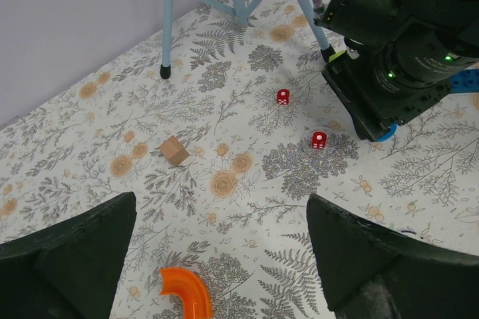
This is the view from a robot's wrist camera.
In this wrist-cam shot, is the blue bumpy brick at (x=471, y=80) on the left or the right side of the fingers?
Right
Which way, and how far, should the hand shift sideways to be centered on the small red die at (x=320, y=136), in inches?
Right: 5.2 inches
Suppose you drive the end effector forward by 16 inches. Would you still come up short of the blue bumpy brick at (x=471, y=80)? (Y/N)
N
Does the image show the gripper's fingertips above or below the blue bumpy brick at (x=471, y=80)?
Below
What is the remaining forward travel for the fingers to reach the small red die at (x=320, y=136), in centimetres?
19.1 centimetres
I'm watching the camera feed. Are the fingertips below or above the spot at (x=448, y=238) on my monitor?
Above
